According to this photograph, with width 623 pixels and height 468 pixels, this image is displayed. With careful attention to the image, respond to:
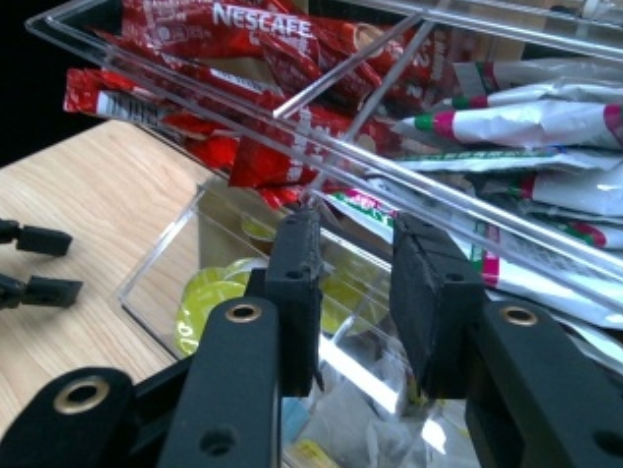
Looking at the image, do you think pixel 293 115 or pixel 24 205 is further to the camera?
pixel 24 205

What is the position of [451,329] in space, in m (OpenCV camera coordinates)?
(0.025, 0.017, 0.076)

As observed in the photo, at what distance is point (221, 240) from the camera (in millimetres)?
278

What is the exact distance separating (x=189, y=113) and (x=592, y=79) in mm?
135

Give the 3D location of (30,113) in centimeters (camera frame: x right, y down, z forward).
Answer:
(-58.0, -25.0, 88.8)

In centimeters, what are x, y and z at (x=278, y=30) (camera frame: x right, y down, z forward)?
(-1.3, -8.1, 17.1)

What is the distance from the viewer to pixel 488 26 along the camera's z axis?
147 mm

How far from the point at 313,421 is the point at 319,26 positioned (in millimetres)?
174

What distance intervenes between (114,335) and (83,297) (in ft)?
0.181

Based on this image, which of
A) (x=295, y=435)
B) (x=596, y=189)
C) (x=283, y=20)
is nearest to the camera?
(x=596, y=189)

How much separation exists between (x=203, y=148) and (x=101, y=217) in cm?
34.5

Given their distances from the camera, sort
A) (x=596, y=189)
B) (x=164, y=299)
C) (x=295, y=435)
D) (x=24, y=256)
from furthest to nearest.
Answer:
(x=24, y=256)
(x=164, y=299)
(x=295, y=435)
(x=596, y=189)

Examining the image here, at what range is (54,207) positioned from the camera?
1.504 feet

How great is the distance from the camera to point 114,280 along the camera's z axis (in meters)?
0.381

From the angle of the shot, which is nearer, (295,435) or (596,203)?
(596,203)

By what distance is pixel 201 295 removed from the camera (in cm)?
24.8

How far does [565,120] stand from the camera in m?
0.117

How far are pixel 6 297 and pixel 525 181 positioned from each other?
0.347 metres

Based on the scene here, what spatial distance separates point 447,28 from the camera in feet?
0.536

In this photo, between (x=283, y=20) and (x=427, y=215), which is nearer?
(x=427, y=215)

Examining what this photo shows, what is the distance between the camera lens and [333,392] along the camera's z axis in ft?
0.707

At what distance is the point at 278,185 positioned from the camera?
13.2 centimetres

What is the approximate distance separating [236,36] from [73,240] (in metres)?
0.328
